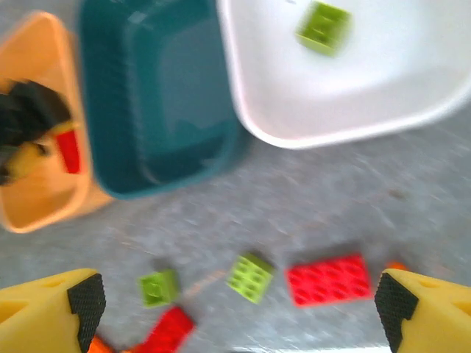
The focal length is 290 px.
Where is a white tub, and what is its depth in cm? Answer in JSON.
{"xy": [398, 76], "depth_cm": 23.4}
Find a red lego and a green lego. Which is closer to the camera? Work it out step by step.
Red lego: pixel (333, 281), depth ≈ 23.0 cm
Green lego: pixel (251, 277), depth ≈ 25.8 cm
Compare the depths: 23.0 < 25.8
Closer: red lego
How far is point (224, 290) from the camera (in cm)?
28.9
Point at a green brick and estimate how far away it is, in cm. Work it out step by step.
Location: (159, 286)
Edge pixels: (142, 292), (178, 284)
Size in the image = sqrt((178 - 142)^2 + (292 - 284)^2) = 37 px
True size ≈ 3.8 cm
Depth = focal length * true size / size in the image = 290 * 3.8 / 37 = 29.8 cm
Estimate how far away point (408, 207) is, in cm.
22.8
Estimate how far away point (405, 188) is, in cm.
23.0
